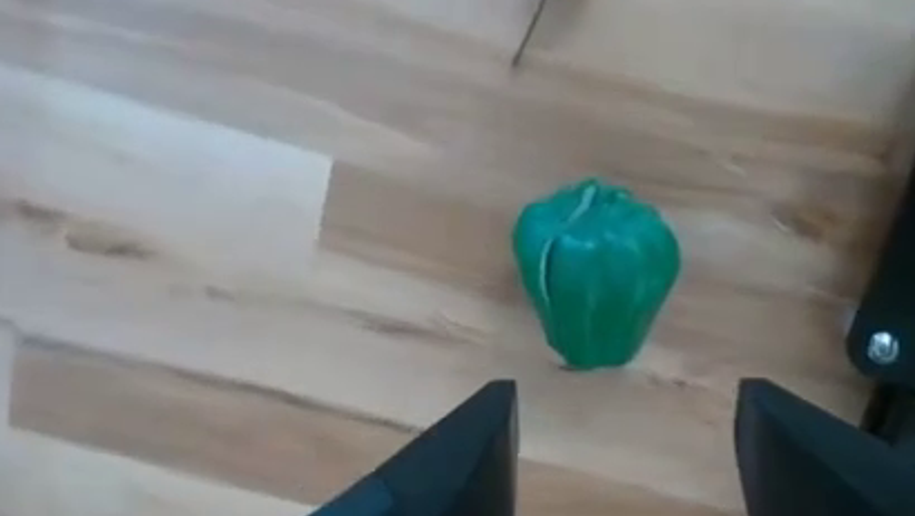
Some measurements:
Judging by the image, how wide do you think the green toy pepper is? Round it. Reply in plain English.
I'd put it at 5 centimetres.
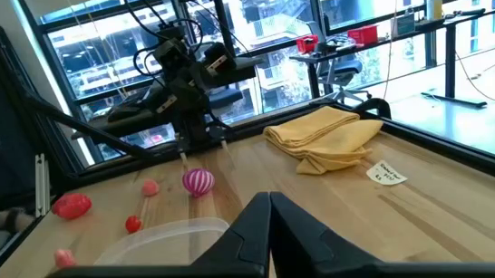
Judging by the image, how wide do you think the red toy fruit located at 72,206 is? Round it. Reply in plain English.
I'd put it at 5 centimetres.
